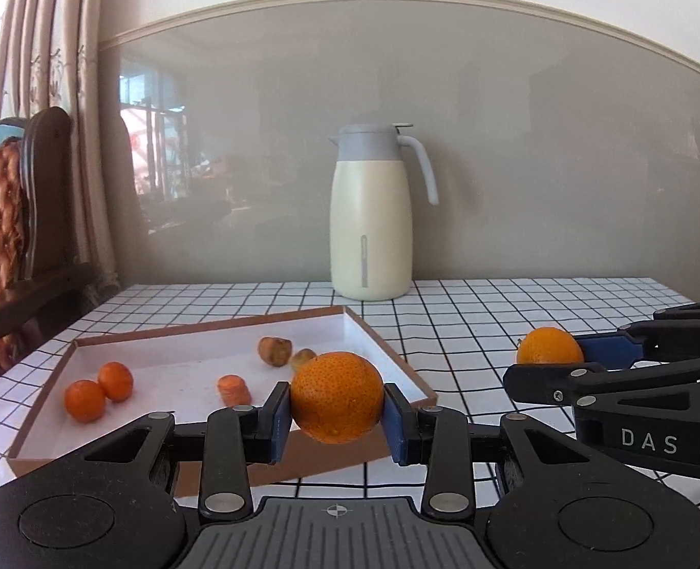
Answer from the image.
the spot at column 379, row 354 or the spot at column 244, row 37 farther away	the spot at column 244, row 37
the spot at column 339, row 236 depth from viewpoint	0.59 metres
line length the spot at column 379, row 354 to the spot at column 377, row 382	0.23 metres
